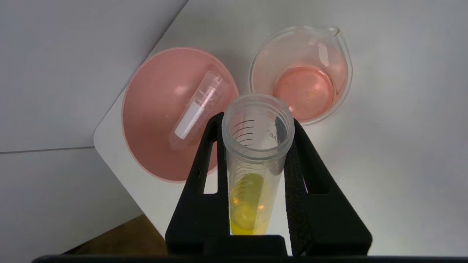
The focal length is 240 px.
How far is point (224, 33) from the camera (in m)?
0.324
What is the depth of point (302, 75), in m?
0.287
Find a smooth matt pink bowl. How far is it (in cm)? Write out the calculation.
Position in the image: (168, 77)
Opposite edges: (138, 162), (206, 52)
Size in the image = sqrt((206 - 138)**2 + (162 - 52)**2) = 129 px
True size ~ 14.8 cm
Distance from the camera = focal length * true size / size in the image = 240 * 14.8 / 129 = 27.5 cm
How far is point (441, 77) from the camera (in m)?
0.244
